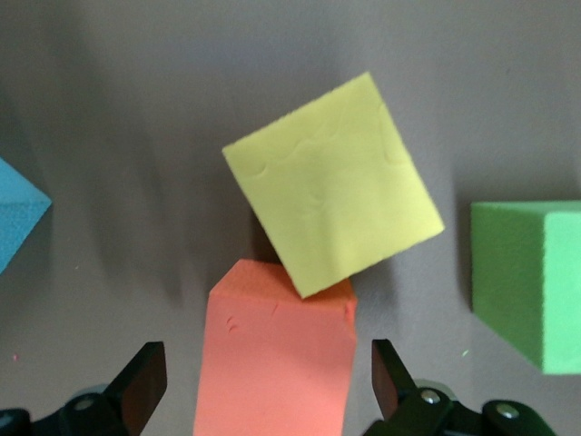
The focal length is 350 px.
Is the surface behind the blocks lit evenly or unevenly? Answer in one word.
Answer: Unevenly
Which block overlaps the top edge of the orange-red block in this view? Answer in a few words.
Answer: The yellow block
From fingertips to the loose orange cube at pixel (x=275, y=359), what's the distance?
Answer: The fingertips are 35 mm from the loose orange cube at pixel (x=275, y=359).
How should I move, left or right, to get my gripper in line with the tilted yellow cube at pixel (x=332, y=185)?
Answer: right
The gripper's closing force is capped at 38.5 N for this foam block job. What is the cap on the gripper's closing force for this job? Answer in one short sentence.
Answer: The closing force is capped at 38.5 N.
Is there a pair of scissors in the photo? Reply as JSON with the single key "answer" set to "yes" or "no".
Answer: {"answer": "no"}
